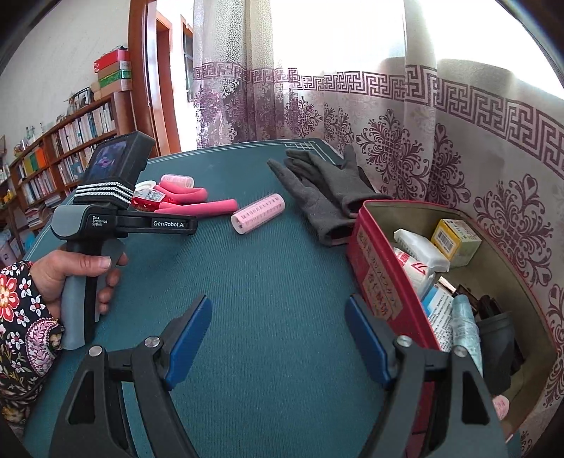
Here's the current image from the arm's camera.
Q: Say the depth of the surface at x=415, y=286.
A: About 14.7 centimetres from the camera.
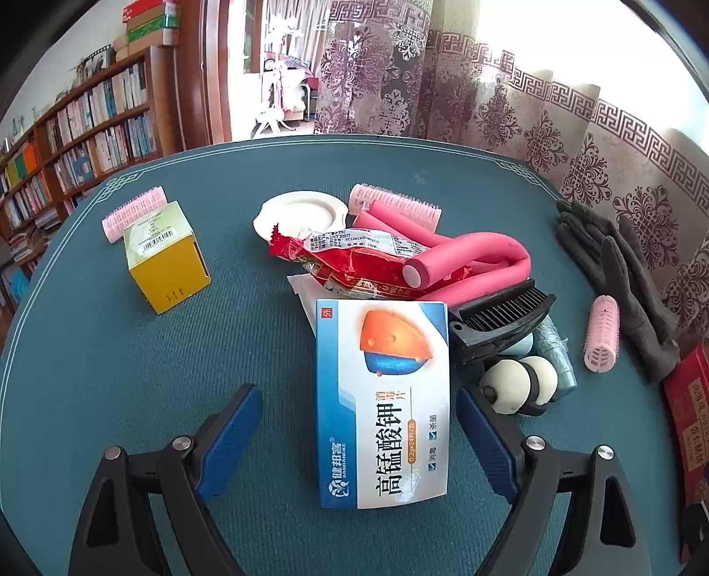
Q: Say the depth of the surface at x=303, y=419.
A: About 12.0 centimetres from the camera.
